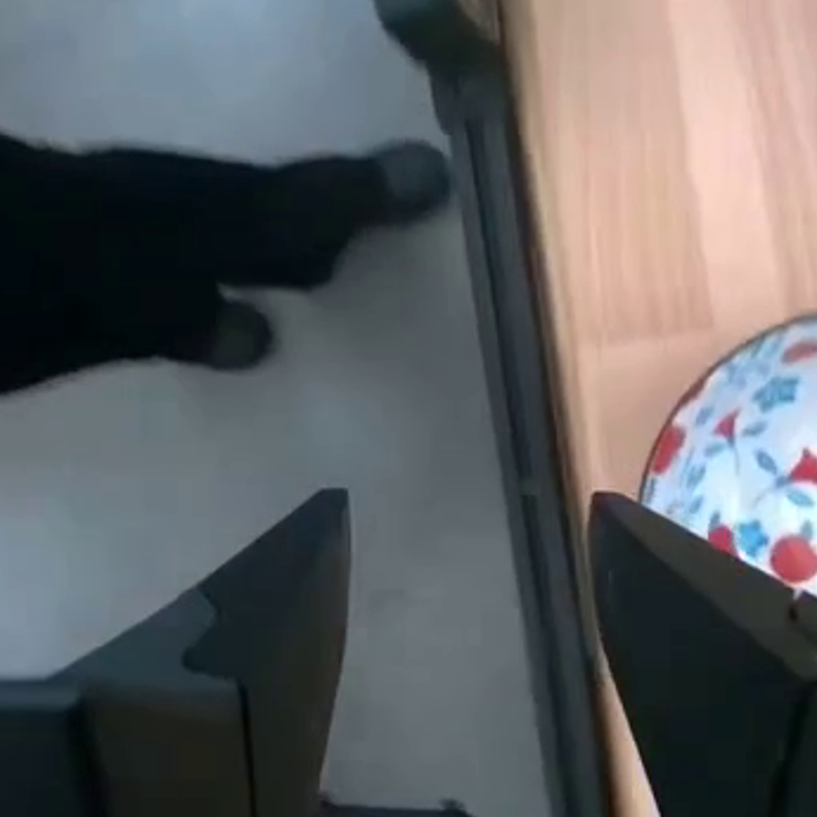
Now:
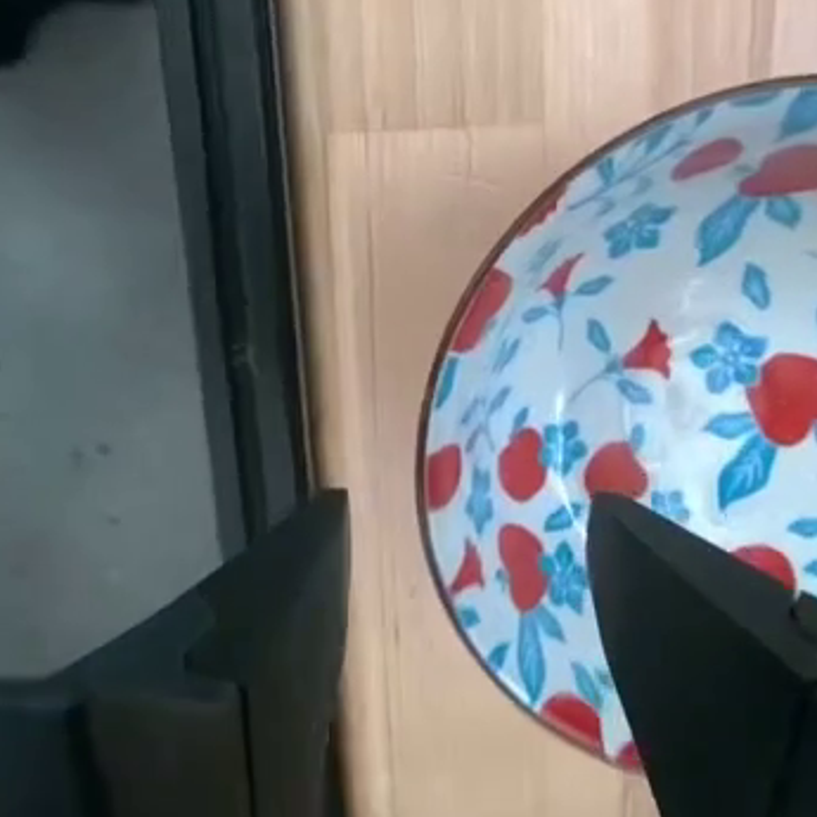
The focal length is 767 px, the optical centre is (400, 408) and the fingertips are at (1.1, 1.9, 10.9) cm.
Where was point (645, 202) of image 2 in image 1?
[773, 376]
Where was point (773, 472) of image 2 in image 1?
out of view
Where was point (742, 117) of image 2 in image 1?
[807, 329]
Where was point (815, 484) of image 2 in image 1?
out of view
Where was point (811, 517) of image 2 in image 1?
out of view
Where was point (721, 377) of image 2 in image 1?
out of view
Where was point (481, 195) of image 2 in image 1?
[674, 380]
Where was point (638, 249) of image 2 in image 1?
[781, 403]
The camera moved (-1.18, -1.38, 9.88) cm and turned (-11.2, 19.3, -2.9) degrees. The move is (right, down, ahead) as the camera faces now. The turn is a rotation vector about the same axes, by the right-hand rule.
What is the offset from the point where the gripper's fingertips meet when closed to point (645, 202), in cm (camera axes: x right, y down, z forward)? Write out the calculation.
Match in image 1: (773, 376)
Lens distortion: small
With the camera's turn undone = (773, 376) rotated by (11.2, -19.3, 2.9) degrees = (498, 243)
Disparity in x = 498 - 645 = -147 px
Pixels from centre = 498 - 400 = 98 px
Depth = (focal length × move right - pixels from centre × move ahead) / disparity = (767 × (-1.18) - 98 × 9.88) / (-147) = (-905.06 - 968.24) / (-147) = -1873.3 / (-147) = 12.7 cm
Right of the camera = (x - centre x) × depth / focal length = (645 - 400) × 12.7 / 767 = 4.1 cm
Down from the camera = (y - centre y) × depth / focal length = (202 - 408) × 12.7 / 767 = -3.4 cm
From the fingertips = (right, down, depth) - fingertips = (4.1, -3.4, 12.7) - (1.1, 1.9, 10.9) = (3.0, -5.3, 1.8) cm
Would closing now pinch that exact spot? no
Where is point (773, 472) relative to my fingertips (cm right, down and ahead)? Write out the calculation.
Match in image 1: out of view, so can't triangulate
Depth by eye ≈ 16.4 cm
Right of the camera = (x - centre x) × depth / focal length = (773 - 400) × 16.4 / 767 = 8.0 cm
Down from the camera = (y - centre y) × depth / focal length = (472 - 408) × 16.4 / 767 = 1.4 cm
From the fingertips = (right, down, depth) - fingertips = (8.0, 1.4, 16.4) - (1.1, 1.9, 10.9) = (6.9, -0.5, 5.5) cm
Would closing now pinch that exact spot? no
